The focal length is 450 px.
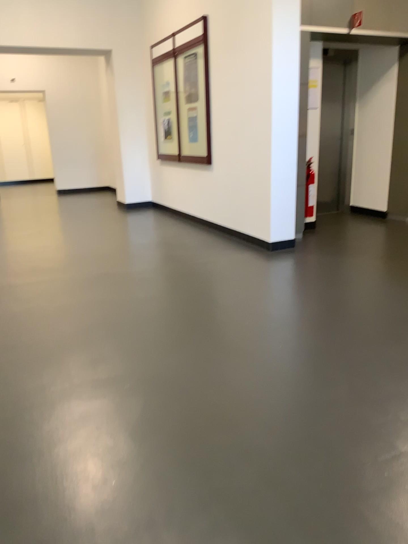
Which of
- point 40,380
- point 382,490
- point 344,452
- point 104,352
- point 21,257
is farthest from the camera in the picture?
point 21,257

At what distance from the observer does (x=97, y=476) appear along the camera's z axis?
1624 millimetres

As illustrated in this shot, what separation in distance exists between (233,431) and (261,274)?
7.05 feet

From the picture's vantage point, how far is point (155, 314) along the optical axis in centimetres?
310

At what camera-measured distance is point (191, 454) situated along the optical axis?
1.72m

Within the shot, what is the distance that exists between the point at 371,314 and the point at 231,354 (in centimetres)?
106

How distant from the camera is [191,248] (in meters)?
4.77

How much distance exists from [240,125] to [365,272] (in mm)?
1992

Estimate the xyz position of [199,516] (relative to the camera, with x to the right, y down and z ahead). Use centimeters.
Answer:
(-1, 79, 143)

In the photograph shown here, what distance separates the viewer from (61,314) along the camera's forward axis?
124 inches

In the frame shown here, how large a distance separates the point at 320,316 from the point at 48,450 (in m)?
1.86

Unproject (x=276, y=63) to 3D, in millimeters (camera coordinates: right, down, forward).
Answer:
(663, -1833, 4109)

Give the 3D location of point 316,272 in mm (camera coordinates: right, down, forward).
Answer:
(970, 51, 3873)

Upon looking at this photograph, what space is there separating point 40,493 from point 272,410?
967mm

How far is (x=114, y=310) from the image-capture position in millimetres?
3189

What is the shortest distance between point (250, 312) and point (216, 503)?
1.69 meters

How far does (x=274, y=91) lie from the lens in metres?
4.16

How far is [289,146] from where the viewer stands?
443cm

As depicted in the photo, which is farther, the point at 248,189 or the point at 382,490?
the point at 248,189

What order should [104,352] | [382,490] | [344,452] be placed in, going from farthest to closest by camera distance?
1. [104,352]
2. [344,452]
3. [382,490]

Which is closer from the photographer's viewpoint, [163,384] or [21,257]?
[163,384]

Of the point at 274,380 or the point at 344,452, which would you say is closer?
the point at 344,452

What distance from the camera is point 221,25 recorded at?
4688 mm
